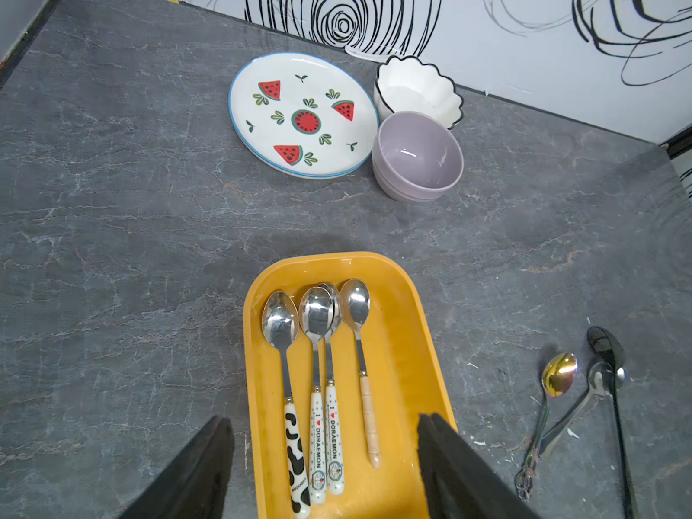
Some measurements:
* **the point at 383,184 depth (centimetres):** 37
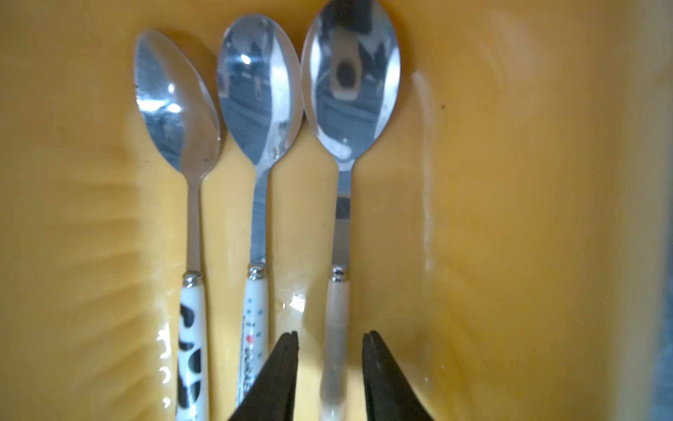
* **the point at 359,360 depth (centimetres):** 10
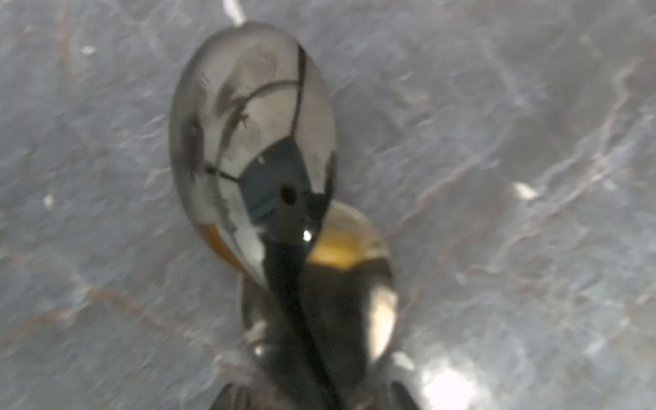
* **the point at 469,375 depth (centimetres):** 10
